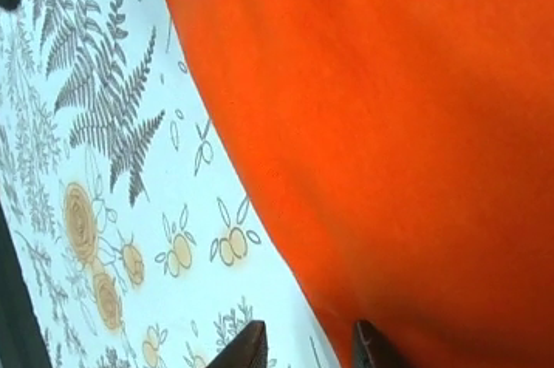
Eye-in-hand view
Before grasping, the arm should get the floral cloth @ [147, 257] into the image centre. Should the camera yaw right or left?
left

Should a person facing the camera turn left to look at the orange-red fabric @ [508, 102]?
yes

